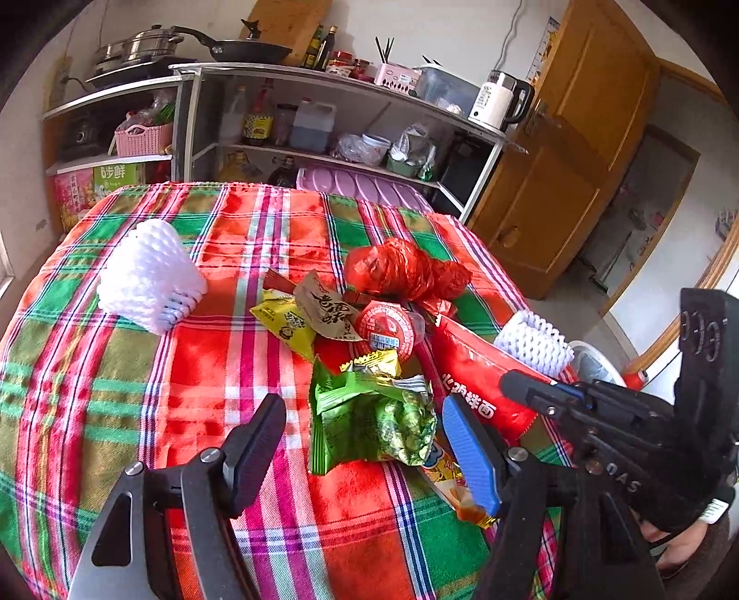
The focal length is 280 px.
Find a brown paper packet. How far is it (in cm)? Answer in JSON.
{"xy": [326, 312], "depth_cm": 20.1}
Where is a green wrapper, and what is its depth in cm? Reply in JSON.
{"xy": [370, 416], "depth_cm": 13.5}
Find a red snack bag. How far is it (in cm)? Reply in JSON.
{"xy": [476, 383], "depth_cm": 18.2}
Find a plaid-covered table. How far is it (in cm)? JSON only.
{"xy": [139, 393], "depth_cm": 12.4}
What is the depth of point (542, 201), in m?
1.058
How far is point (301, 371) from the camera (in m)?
0.175
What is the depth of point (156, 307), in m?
0.134
